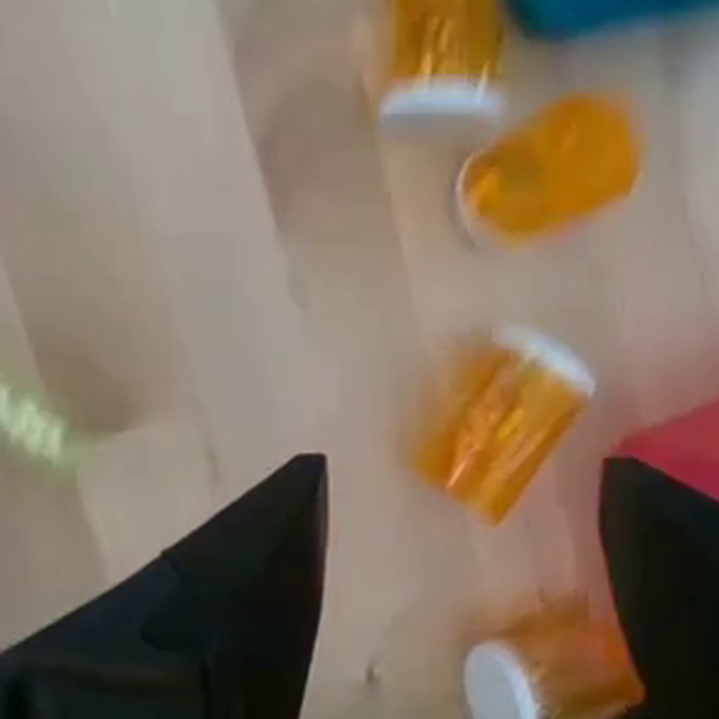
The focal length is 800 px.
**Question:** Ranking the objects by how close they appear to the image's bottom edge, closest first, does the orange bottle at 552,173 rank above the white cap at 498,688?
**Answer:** no

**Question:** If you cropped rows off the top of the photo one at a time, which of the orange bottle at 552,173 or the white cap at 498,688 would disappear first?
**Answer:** the orange bottle

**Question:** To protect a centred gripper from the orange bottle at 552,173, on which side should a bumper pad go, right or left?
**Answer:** right

